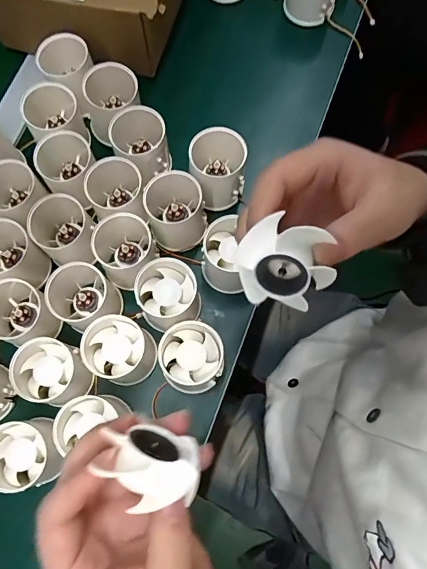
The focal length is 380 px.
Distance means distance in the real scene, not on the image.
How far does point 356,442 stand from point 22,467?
25.7cm

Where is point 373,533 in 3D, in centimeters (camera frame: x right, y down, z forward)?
(9.9, 15.5, 22.3)

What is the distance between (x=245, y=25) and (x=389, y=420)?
469 millimetres

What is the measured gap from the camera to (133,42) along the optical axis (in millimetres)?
408

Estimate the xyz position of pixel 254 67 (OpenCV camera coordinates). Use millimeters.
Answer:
(49, -264, 517)

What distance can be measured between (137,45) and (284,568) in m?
0.457

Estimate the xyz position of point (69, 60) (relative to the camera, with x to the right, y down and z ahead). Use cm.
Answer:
(-14.8, -22.2, 41.3)

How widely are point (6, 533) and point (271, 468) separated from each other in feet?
0.908

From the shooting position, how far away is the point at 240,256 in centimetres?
17.6

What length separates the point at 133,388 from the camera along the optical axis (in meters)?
0.334

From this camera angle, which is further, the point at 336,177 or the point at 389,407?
the point at 389,407

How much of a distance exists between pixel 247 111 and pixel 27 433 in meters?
0.472

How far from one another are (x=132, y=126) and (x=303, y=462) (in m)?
0.390

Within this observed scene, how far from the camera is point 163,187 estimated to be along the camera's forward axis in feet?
1.283

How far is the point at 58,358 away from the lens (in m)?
0.307

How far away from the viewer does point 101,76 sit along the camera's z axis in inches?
15.60

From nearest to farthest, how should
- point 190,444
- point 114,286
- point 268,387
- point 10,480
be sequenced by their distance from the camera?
point 190,444 → point 10,480 → point 114,286 → point 268,387

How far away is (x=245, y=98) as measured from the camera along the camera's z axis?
54.1 centimetres

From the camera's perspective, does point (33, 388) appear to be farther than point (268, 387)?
No

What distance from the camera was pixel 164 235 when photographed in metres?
0.373

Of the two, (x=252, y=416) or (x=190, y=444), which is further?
(x=252, y=416)

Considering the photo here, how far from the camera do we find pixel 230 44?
1.689ft

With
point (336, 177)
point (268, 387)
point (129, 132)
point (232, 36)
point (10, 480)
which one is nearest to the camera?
point (336, 177)
